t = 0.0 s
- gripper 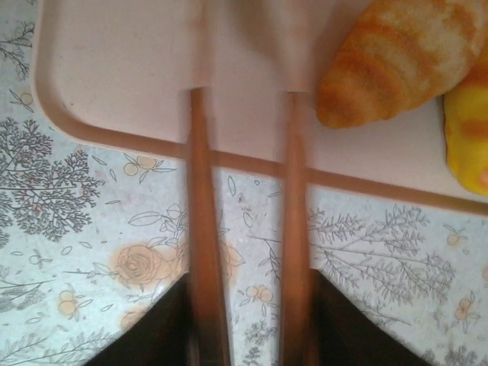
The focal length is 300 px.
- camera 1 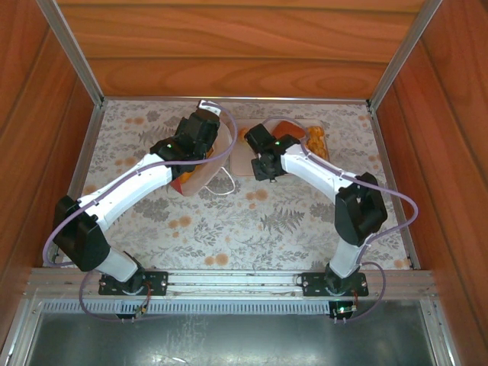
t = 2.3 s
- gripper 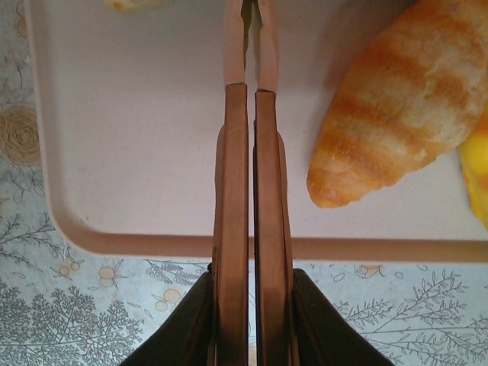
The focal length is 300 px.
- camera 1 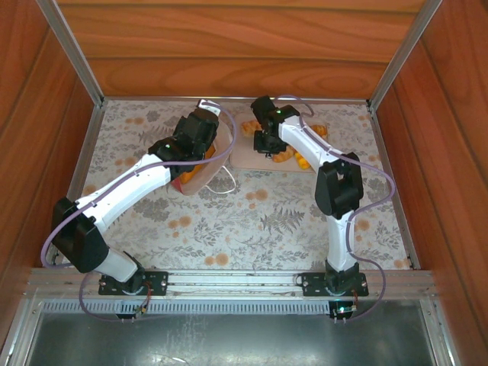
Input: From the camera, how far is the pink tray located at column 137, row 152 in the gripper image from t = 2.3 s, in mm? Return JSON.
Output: {"result_mm": 185}
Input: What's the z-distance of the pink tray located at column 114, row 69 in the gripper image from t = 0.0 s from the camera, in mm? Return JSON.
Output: {"result_mm": 173}
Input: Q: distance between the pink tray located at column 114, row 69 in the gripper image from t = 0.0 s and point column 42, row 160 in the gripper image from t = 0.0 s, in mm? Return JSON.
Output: {"result_mm": 70}
